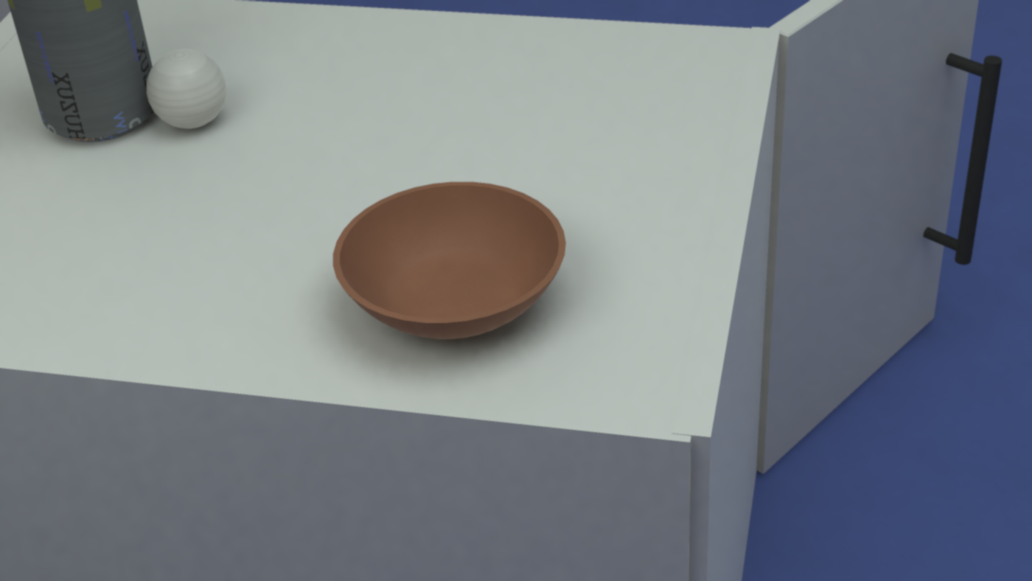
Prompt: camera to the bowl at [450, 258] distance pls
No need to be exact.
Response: 70 cm.

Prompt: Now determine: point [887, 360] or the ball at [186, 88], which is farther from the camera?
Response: Point [887, 360].

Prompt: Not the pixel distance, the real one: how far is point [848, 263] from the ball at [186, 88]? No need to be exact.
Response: 46 cm.

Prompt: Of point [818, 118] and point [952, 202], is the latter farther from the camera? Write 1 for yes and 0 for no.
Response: 1

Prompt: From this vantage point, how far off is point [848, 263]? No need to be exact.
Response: 101 cm.

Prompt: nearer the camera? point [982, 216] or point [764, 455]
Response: Point [764, 455].

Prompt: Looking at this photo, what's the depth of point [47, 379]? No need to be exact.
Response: 66 cm.

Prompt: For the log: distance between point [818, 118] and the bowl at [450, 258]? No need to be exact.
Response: 30 cm.

